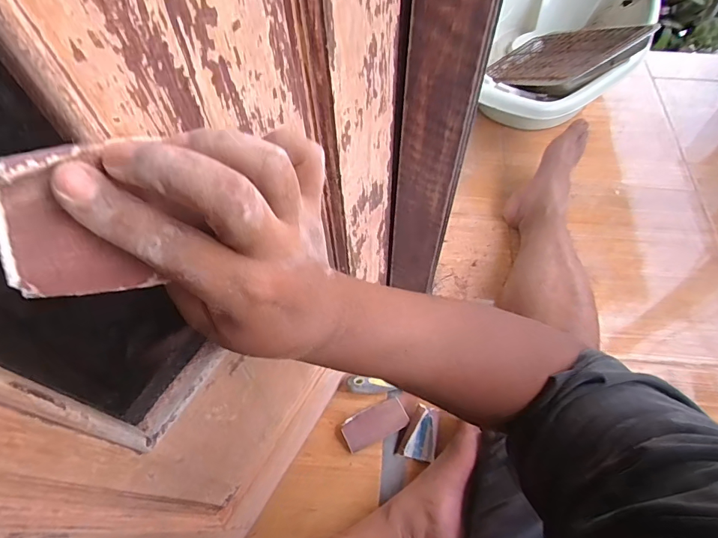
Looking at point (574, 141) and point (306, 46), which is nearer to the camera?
point (306, 46)

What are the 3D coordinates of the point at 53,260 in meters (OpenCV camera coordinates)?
(-0.124, -0.003, 0.174)

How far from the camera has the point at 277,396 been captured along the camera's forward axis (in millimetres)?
490

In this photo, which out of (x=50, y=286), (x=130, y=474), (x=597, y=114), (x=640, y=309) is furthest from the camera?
(x=597, y=114)

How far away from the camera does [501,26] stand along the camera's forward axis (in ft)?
4.158

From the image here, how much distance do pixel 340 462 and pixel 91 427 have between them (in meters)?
0.479

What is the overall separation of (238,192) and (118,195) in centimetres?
4.8

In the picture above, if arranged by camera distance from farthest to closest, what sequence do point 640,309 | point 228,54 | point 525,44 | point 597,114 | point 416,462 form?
point 525,44
point 597,114
point 640,309
point 416,462
point 228,54

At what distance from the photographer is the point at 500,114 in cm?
95.5

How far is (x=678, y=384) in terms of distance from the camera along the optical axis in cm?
75.7

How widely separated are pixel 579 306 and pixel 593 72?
475 millimetres

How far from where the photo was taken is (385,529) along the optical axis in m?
0.548

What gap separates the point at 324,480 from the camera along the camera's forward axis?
63.5 cm

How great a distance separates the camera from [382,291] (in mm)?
295

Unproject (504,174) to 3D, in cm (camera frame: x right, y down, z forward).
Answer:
(32.0, -20.7, 94.9)

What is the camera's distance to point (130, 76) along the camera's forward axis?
0.551 feet

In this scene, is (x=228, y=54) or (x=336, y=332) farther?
(x=336, y=332)

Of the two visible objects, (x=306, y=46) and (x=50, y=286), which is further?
(x=306, y=46)

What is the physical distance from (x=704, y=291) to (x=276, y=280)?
935mm

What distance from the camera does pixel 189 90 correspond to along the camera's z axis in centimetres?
19.5

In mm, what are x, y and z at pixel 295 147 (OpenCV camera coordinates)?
(-31, -60, 214)

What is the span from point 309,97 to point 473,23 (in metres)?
0.152

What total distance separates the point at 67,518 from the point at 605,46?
1098mm
